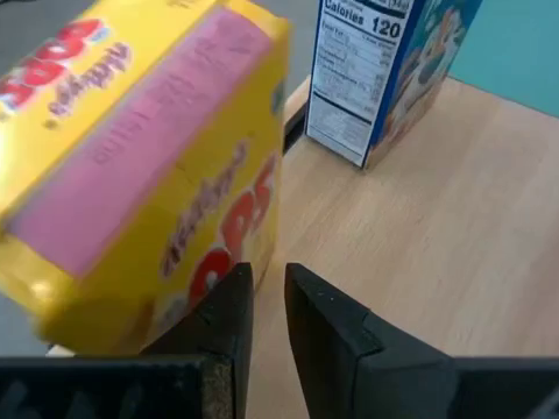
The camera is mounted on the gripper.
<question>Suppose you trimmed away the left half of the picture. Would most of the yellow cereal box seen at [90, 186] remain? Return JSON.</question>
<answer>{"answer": "no"}</answer>
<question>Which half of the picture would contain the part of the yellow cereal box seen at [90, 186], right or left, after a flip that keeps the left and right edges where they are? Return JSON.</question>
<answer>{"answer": "left"}</answer>
